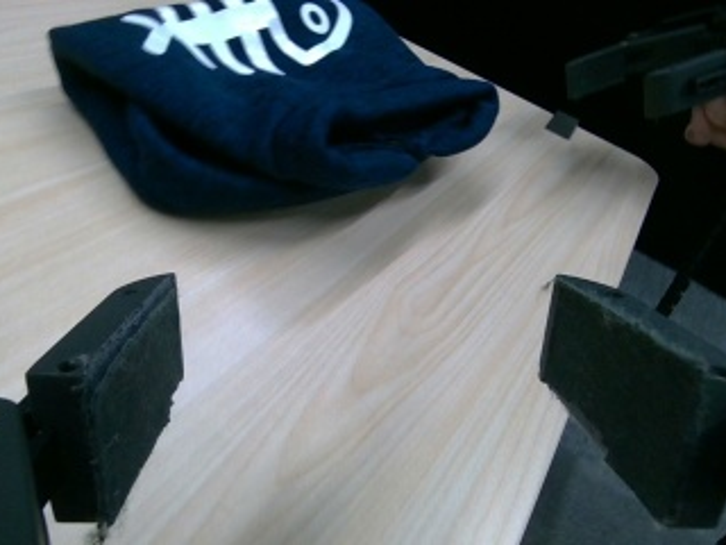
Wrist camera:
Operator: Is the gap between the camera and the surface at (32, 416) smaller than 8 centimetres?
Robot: Yes
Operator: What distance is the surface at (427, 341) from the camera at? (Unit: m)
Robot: Around 0.201 metres
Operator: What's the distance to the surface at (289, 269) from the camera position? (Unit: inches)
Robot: Around 8.1 inches
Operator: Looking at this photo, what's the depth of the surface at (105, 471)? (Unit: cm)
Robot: Around 6.3 centimetres
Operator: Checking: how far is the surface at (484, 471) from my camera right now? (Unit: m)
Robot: Around 0.166 metres
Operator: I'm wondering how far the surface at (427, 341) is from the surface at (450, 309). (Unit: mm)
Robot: Around 24 millimetres
